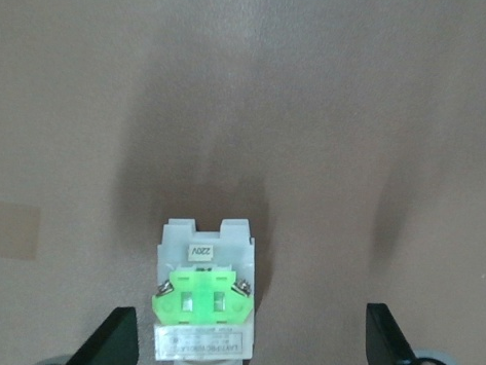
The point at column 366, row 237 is 0.000 metres above the table.
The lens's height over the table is 0.167 metres.
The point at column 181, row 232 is 0.016 metres above the table.
